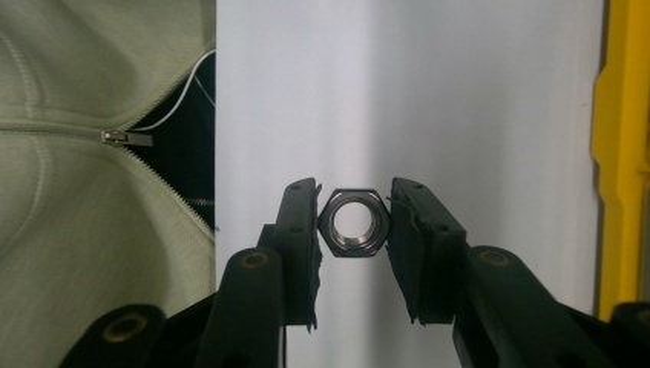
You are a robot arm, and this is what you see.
steel hex nut position in the image = (x=354, y=223)
depth at the surface at (x=54, y=138) = 18 cm
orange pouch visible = No
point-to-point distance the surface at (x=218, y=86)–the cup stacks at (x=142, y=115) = Not in this picture
